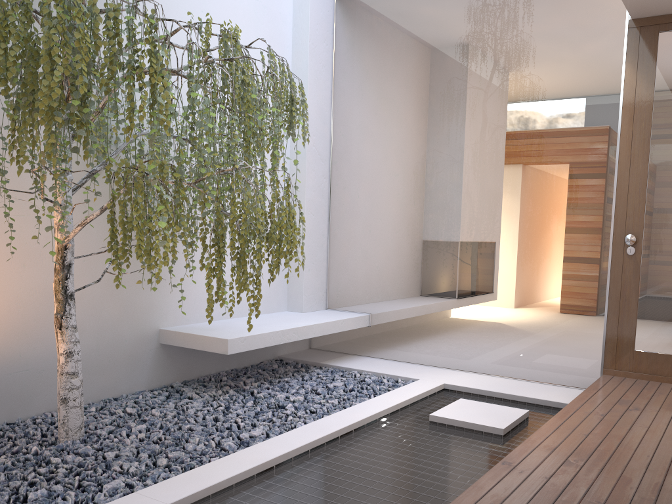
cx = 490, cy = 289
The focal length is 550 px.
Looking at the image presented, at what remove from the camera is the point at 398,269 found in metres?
4.70

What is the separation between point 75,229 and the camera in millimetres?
2744

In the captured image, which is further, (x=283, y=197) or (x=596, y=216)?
(x=596, y=216)

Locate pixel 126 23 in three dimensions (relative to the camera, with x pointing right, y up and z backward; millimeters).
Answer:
(-1396, 1001, -2082)

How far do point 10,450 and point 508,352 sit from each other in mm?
2973

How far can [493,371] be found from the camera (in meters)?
4.37

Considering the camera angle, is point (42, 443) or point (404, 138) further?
point (404, 138)

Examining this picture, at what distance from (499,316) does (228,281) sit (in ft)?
7.04

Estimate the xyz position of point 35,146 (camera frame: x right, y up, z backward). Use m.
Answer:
(-1.68, 0.53, -2.03)

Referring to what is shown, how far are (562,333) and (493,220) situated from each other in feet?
3.37

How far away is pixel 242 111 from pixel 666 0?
8.51 ft

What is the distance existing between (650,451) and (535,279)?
1875 mm

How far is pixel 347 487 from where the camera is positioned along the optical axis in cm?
249

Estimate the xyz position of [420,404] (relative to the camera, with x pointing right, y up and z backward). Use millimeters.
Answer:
(-467, -782, -3743)

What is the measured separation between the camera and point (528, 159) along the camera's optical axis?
13.6 ft

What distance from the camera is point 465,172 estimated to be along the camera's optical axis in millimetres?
4371

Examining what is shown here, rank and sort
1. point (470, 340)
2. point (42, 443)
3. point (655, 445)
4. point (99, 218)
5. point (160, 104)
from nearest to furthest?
point (160, 104) < point (655, 445) < point (42, 443) < point (99, 218) < point (470, 340)

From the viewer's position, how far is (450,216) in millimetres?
4456

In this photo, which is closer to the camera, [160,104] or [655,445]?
[160,104]

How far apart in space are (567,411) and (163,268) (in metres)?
2.94

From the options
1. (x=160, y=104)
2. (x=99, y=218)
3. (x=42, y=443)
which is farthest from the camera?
(x=99, y=218)

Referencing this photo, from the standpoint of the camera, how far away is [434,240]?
453cm

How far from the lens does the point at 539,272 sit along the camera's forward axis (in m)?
4.16
